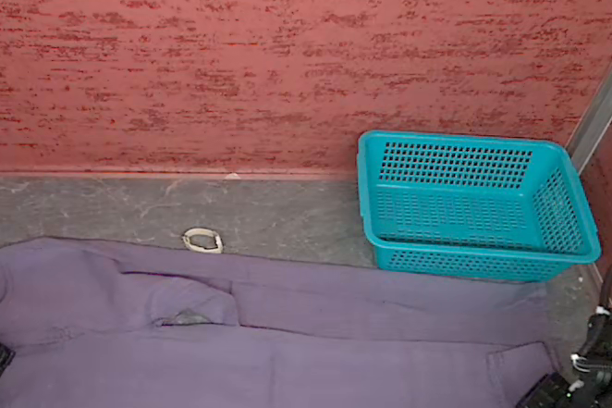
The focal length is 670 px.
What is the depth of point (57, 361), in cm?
99.4
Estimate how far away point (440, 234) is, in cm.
115.5
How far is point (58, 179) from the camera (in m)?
1.238
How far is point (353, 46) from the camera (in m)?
1.050
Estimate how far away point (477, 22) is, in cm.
102.1
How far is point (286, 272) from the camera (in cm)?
108.5
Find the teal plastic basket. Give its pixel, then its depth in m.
(493, 206), 1.202 m
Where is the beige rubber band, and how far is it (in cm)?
(202, 243), 114.7 cm
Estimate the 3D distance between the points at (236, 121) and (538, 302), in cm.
57.4
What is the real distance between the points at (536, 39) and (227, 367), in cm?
70.0
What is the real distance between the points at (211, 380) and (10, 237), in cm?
42.9
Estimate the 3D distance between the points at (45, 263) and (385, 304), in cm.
55.2
